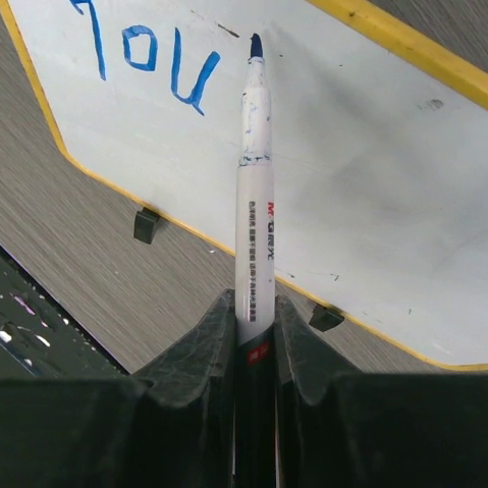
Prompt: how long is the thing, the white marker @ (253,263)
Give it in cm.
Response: close to 8.0 centimetres

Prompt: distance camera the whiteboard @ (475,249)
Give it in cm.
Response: I'd estimate 16.6 centimetres.

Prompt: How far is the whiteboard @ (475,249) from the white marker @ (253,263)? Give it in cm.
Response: Approximately 9.9 centimetres.

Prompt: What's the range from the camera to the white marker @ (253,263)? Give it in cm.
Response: 11.3 centimetres or so.

